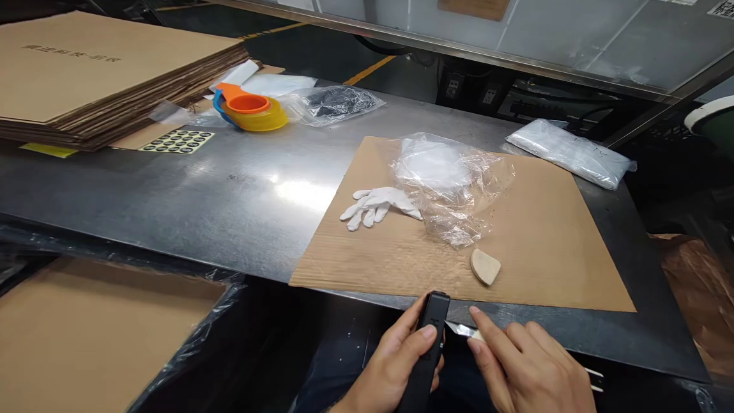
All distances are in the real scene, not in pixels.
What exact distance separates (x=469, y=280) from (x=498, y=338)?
139 mm

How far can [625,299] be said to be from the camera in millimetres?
245

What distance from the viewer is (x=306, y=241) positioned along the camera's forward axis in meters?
0.382

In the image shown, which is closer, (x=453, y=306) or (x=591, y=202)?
(x=453, y=306)

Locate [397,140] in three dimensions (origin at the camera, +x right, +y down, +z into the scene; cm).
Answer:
(7.4, -21.8, 49.5)

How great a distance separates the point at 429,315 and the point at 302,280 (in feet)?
0.674

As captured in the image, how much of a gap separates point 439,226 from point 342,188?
0.214 m

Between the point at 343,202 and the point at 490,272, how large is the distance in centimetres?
30.3

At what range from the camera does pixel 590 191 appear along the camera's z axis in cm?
36.6

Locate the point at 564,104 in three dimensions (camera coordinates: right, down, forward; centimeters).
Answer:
(143.0, -100.9, 112.1)

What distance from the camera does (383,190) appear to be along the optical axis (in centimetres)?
39.0

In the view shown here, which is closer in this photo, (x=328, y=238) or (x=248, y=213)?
(x=328, y=238)

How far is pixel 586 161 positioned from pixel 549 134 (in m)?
0.134

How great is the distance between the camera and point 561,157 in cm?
39.2

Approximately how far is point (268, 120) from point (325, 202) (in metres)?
0.316

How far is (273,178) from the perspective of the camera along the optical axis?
465 millimetres

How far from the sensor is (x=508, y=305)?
273 millimetres

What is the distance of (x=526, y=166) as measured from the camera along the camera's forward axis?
0.424 meters

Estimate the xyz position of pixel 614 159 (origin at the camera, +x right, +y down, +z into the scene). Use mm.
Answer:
(617, -158, 355)

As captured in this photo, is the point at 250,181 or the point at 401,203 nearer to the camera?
the point at 401,203

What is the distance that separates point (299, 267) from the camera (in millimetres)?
355
